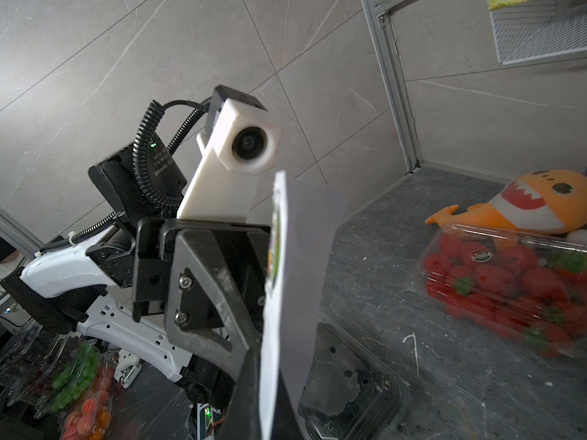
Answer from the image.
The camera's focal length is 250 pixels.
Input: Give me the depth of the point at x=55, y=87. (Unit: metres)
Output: 0.462 metres
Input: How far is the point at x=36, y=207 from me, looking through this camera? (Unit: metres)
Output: 0.514 metres
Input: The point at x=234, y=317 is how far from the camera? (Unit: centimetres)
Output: 10.5 centimetres
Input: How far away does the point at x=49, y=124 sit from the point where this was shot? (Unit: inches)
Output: 18.8 inches
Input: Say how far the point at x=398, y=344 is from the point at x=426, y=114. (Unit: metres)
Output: 0.579 metres
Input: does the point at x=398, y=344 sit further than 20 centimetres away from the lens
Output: Yes
